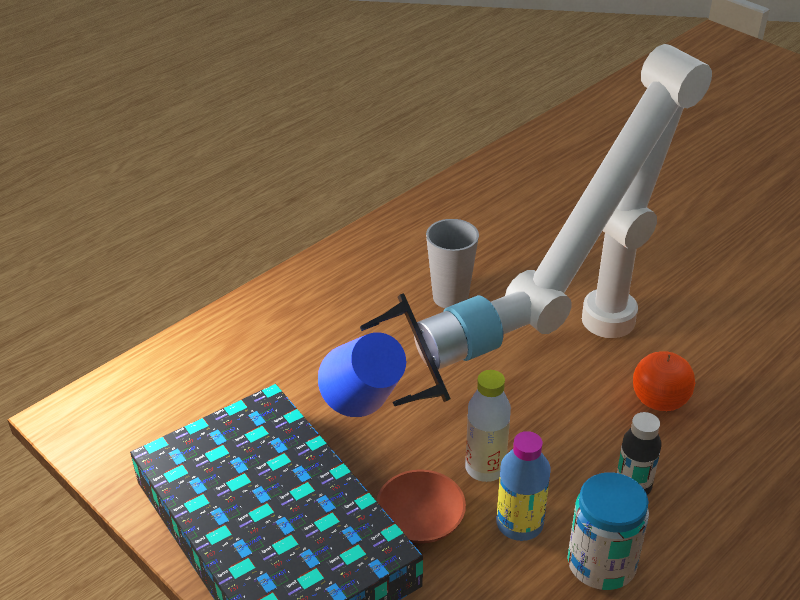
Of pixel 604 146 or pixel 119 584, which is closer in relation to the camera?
pixel 604 146

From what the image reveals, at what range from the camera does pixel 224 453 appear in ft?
4.082

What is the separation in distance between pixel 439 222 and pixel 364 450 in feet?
1.128

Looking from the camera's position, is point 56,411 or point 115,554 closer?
point 56,411

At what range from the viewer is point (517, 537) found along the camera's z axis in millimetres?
1214

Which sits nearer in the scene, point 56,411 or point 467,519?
point 467,519

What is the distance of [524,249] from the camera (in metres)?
1.615

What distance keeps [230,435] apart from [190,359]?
0.691 feet

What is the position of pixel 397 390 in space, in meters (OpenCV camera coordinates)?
(-0.003, 0.116, 1.396)

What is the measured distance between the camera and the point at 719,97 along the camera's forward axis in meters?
1.942

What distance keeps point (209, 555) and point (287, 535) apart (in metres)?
0.083

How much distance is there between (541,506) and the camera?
119.0 cm

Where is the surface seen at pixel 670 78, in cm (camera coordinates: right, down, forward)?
(31.0, -25.4, 125.3)

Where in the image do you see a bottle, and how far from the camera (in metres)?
[523, 488], 1.159 metres

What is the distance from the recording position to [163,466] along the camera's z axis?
123.0cm

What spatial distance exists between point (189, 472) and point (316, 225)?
166.9 centimetres

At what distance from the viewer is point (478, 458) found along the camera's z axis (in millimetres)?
1259

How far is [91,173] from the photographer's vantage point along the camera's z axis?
9.966ft
